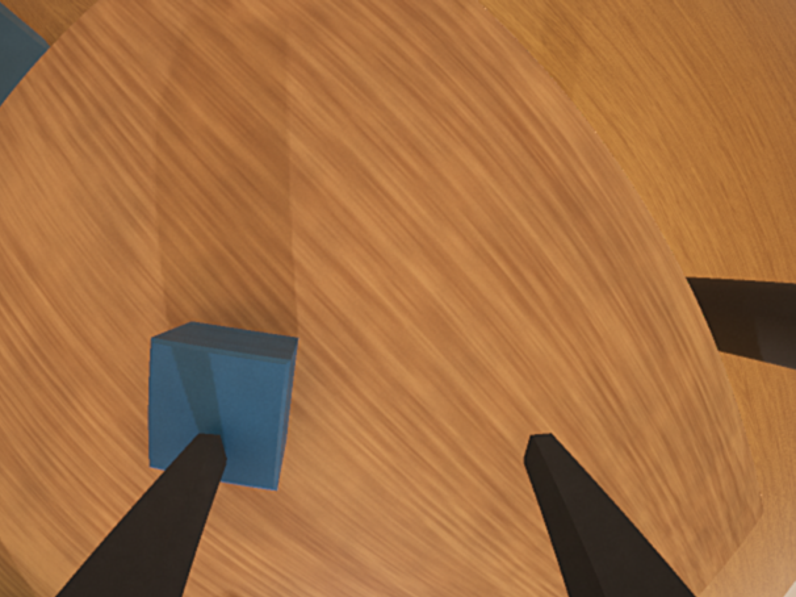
Q1. Starting from the current fingertip position, how should the arm move in the gripper frame to reach the block in cm?
A1. For the jaws to reach the block, they need to travel 5.1 cm to the left, 1.5 cm up and 0.8 cm forward.

Q2. What tool-frame translation puts the tip on the point at (254, 205) in cm?
A2. The displacement from the fingertips to the point at (254, 205) in the end-effector frame is 5.4 cm to the left, 6.7 cm up and 7.9 cm forward.

Q3. Could you tell me how far to the left or right the point at (351, 379) is from the fingers in cm?
A3. In the left-right direction, the point at (351, 379) is displaced from the claw by 1.1 cm to the left.

Q4. In the direction the gripper is pointing, how far off is the point at (351, 379) in cm?
A4. Only counting the approach direction, the point at (351, 379) is forward of the fingertip plane by 5.9 cm.

Q5. What forward advance puts the fingertips level with the point at (399, 441) in cm?
A5. The forward distance from the fingertips along the tool axis to the point at (399, 441) is 5.1 cm.

Q6. how far left or right do the fingers have to go to be in line with the point at (399, 441)
(Unit: cm)
A6. The horizontal offset in the image from the tool tip to the point at (399, 441) is 1.2 cm to the right.

